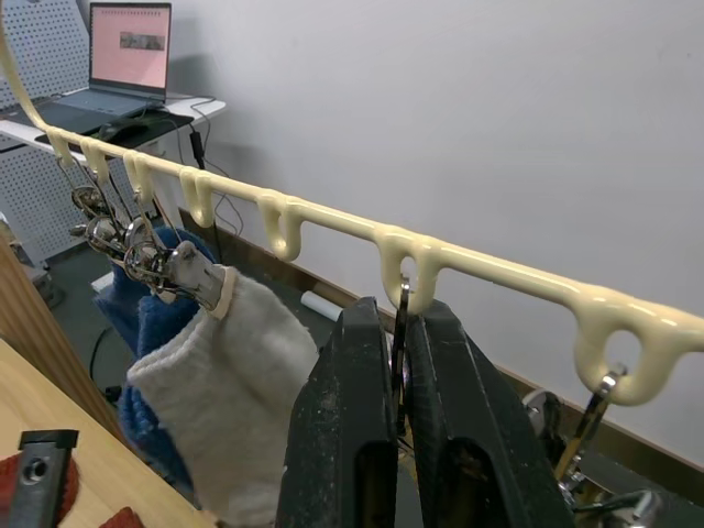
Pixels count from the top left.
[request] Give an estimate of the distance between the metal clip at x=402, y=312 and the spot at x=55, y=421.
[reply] Straight-line distance, the metal clip at x=402, y=312 to the spot at x=55, y=421: 0.393 m.
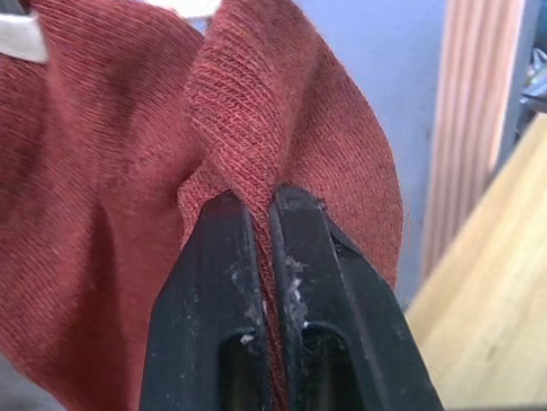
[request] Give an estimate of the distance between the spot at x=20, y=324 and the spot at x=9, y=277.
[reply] Straight-line distance, the spot at x=20, y=324 to the spot at x=9, y=277: 0.012 m.
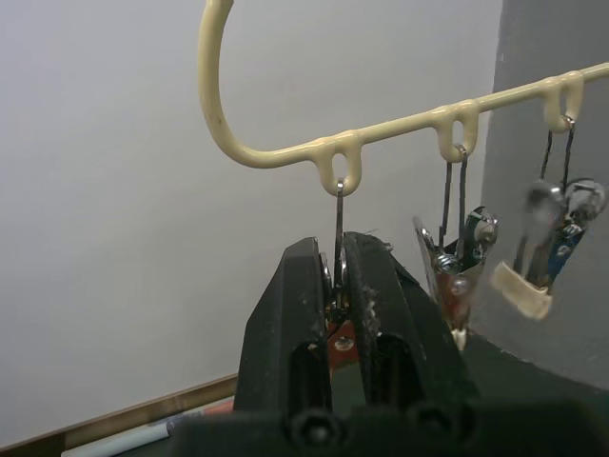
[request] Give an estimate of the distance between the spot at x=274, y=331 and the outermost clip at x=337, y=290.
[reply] Straight-line distance, the spot at x=274, y=331 to the outermost clip at x=337, y=290: 0.029 m.
